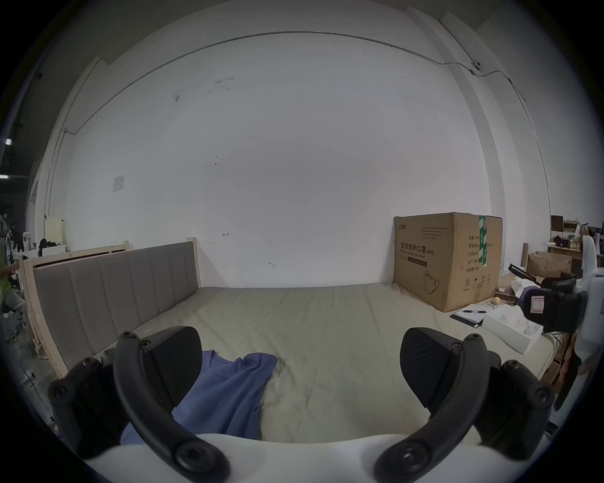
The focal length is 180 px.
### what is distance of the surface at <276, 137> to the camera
Roughly 1.172 m from the viewpoint.

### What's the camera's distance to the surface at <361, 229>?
Roughly 1.238 m.

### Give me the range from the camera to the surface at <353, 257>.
Somewhere near 1.252 m.

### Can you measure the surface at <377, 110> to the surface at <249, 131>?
Straight line: 1.067 m.

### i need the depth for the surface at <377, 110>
It's about 1.146 m away.

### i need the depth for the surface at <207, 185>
1.189 m or so.

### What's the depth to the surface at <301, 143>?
Roughly 1.179 m.

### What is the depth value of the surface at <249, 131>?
About 1.163 m.

